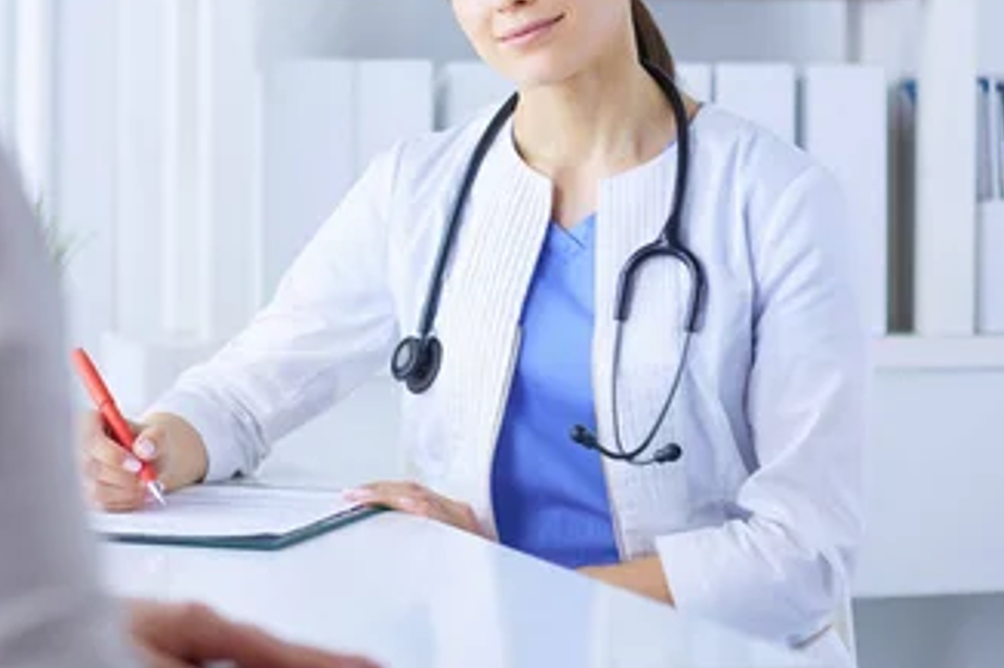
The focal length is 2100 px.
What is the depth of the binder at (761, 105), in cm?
261.7
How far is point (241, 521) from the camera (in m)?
1.425
